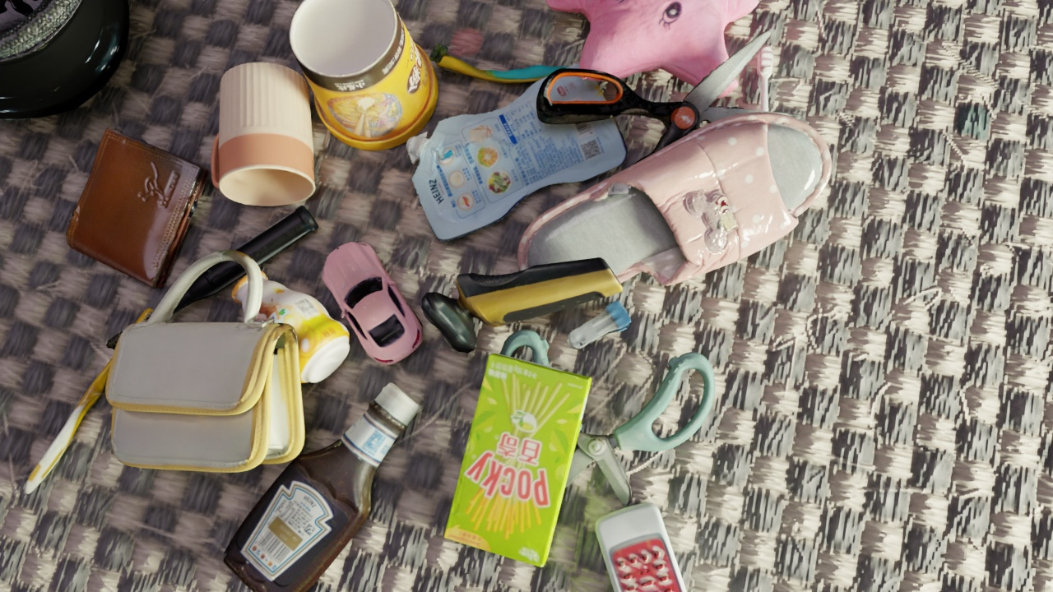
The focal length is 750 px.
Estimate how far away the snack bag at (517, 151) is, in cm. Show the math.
Opposite edges: (422, 205), (614, 120)
Real span across the view ≈ 19.2 cm
Span in pixels = sqrt((614 - 422)^2 + (205 - 120)^2) = 210 px
Depth = focal length * real span / span in pixels = 750 * 19.2 / 210 = 68.6 cm
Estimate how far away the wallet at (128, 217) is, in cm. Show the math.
Opposite edges: (159, 148), (112, 268)
Real span across the view ≈ 12.1 cm
Span in pixels = sqrt((159 - 112)^2 + (268 - 148)^2) = 129 px
Depth = focal length * real span / span in pixels = 750 * 12.1 / 129 = 70.3 cm
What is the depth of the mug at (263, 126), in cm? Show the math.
Opposite edges: (263, 62), (263, 206)
Real span across the view ≈ 13.3 cm
Span in pixels = 206 - 62 = 144 px
Depth = focal length * real span / span in pixels = 750 * 13.3 / 144 = 69.3 cm
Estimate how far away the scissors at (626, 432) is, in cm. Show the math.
Opposite edges: (501, 354), (703, 356)
Real span across the view ≈ 16.8 cm
Span in pixels = sqrt((703 - 501)^2 + (356 - 354)^2) = 202 px
Depth = focal length * real span / span in pixels = 750 * 16.8 / 202 = 62.4 cm
